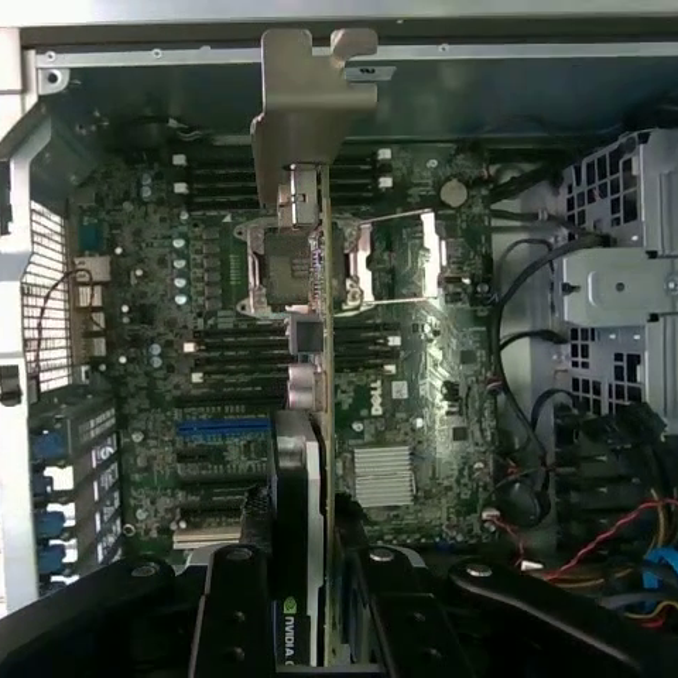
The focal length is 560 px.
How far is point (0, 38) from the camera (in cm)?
25.6
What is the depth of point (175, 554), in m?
0.42
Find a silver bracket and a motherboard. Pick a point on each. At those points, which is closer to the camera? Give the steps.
Silver bracket: pixel (615, 286), depth ~ 34.1 cm
Motherboard: pixel (185, 338), depth ~ 41.2 cm
Compare the depths: 34.1 < 41.2
Closer to the camera: silver bracket
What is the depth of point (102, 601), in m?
0.09
